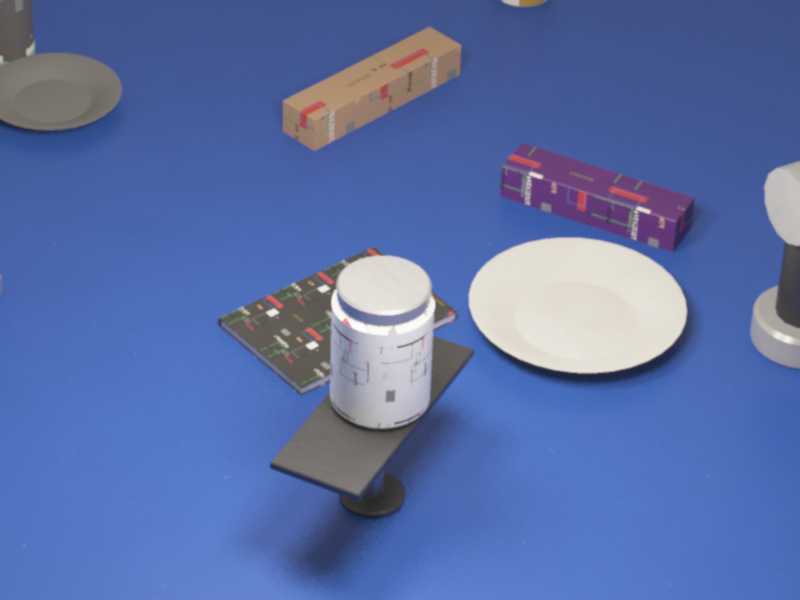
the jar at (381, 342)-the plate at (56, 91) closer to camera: jar
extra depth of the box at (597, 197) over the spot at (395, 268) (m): 0.4
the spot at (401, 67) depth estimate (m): 2.8
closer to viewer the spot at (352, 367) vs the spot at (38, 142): spot at (352, 367)
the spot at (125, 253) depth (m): 2.6
